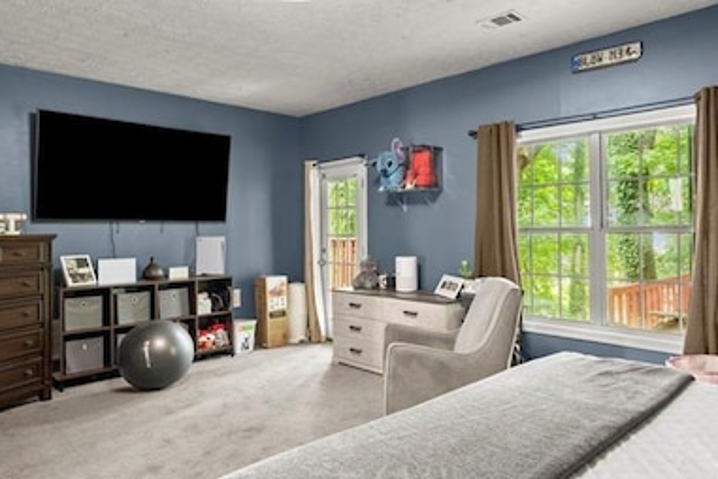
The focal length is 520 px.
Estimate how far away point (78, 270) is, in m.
4.324
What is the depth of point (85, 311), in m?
4.238
